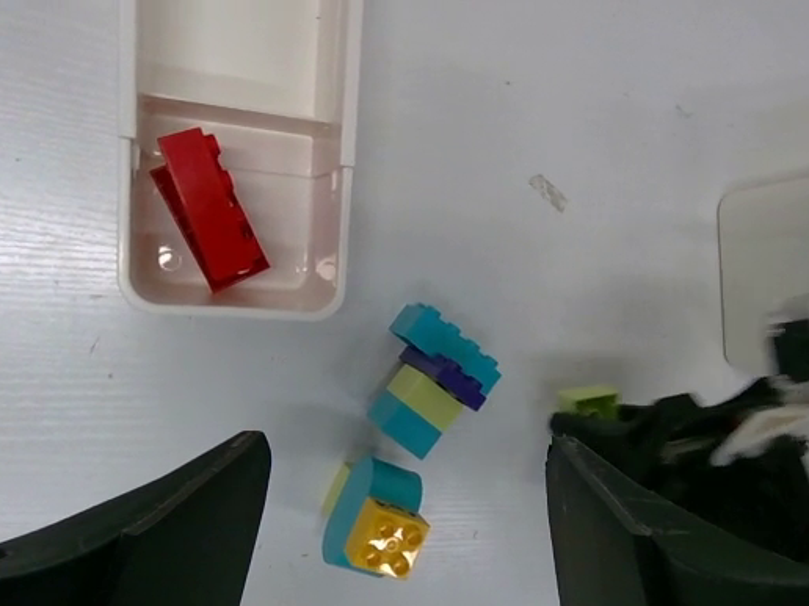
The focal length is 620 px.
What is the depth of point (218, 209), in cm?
27.3
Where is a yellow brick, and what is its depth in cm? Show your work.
Pixel: (388, 534)
Edges: (373, 572), (398, 507)
Size in pixels = √((398 - 373)² + (572 - 507)²) = 70 px
Real size ≈ 3.4 cm
Distance = focal length · real size / size in pixels = 620 · 3.4 / 70 = 30.1 cm
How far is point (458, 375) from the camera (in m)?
0.32
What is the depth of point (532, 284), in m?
0.40
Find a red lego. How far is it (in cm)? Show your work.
Pixel: (193, 185)
Edges: (173, 133), (236, 280)
Size in pixels = √((236 - 173)² + (280 - 133)²) = 160 px
Real size ≈ 6.7 cm
Distance = focal length · real size / size in pixels = 620 · 6.7 / 160 = 26.0 cm
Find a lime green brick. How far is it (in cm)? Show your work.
Pixel: (413, 389)
Edges: (395, 374), (454, 419)
Size in pixels = √((454 - 395)² + (419 - 374)²) = 74 px
Real size ≈ 4.2 cm
Distance = focal length · real size / size in pixels = 620 · 4.2 / 74 = 35.2 cm
